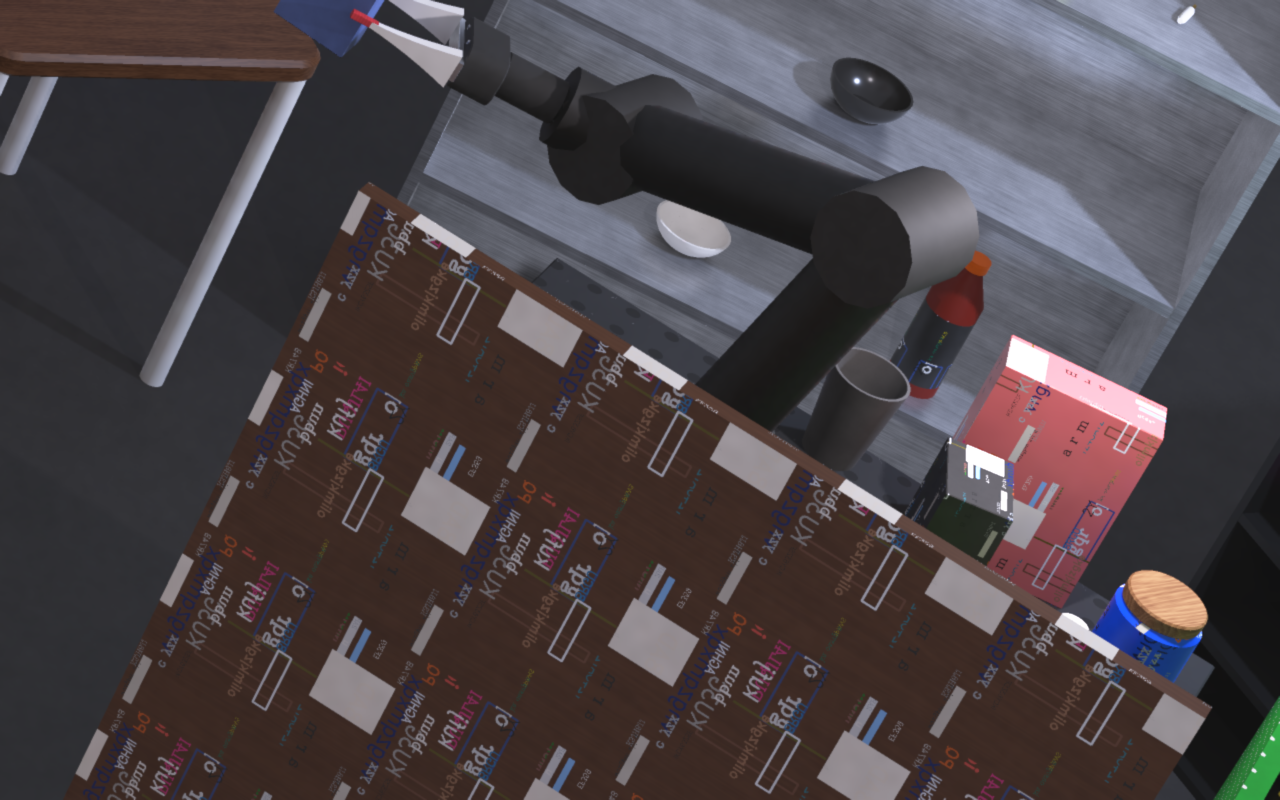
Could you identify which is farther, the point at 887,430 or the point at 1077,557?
the point at 887,430

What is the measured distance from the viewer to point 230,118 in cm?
642.2

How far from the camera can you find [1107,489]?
486.7cm

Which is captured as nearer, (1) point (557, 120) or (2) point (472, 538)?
(2) point (472, 538)

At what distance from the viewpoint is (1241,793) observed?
4.216 metres

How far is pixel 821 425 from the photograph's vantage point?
16.225 feet

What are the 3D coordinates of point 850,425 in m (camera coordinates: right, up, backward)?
(0.197, -0.024, -4.928)

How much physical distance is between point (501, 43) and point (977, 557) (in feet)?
2.110

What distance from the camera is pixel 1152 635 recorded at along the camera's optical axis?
4751mm

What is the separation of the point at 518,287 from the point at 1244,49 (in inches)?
76.49

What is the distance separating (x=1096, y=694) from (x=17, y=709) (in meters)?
1.668

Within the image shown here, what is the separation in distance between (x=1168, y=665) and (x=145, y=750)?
39.12 inches

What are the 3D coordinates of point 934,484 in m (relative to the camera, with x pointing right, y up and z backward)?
(0.264, -0.076, -4.726)

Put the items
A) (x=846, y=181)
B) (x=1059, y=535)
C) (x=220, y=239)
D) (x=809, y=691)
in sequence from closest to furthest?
(x=809, y=691) → (x=846, y=181) → (x=1059, y=535) → (x=220, y=239)

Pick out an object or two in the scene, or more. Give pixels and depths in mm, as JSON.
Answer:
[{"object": "cup", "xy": [853, 408], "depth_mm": 4916}]

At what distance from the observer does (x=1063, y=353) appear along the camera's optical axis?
20.440 feet

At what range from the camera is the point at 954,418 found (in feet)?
19.693

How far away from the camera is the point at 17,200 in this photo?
6076mm
